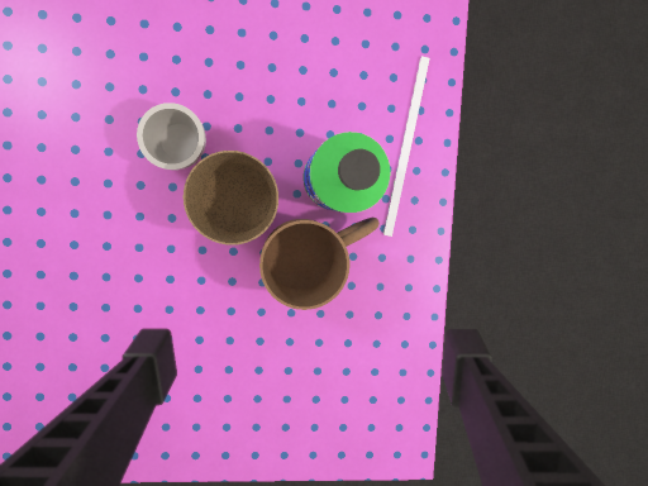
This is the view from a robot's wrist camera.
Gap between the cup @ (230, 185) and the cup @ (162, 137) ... 0.9 cm
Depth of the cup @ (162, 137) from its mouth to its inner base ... 4.0 cm
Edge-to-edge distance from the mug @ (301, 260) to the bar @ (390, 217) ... 3.0 cm
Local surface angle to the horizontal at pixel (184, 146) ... 0°
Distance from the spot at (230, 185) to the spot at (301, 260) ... 10.2 cm
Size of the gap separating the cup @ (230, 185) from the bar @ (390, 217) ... 11.7 cm
